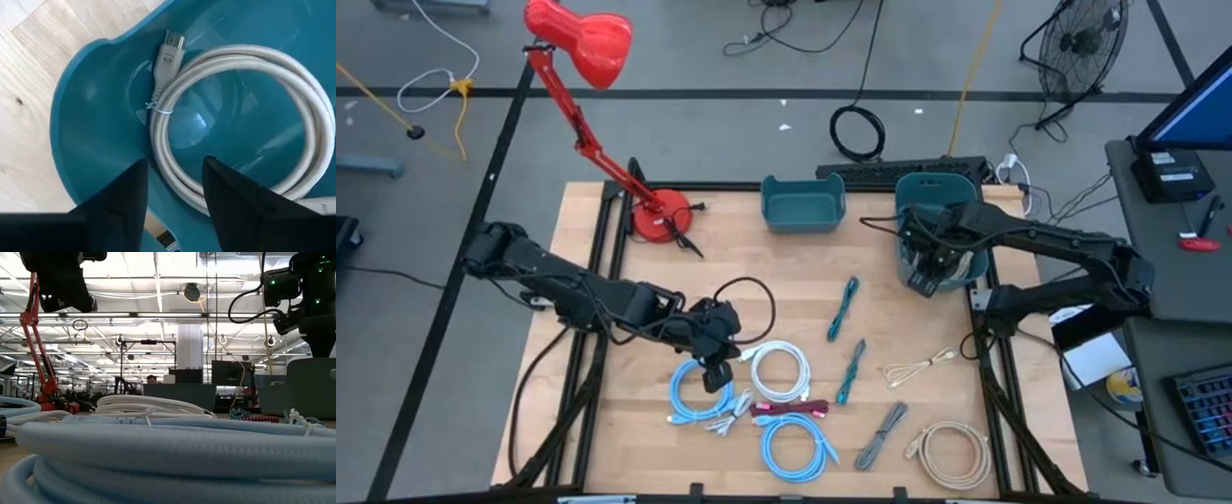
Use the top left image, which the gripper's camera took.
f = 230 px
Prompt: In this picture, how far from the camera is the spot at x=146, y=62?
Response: Somewhere near 0.180 meters.

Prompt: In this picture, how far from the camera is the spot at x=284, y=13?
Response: Somewhere near 0.202 meters.

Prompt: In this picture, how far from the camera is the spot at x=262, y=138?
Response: Somewhere near 0.227 meters.

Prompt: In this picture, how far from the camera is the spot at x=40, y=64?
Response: Somewhere near 0.175 meters.

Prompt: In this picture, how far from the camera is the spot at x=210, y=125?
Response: Somewhere near 0.215 meters.

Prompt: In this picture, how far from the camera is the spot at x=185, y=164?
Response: Somewhere near 0.215 meters.

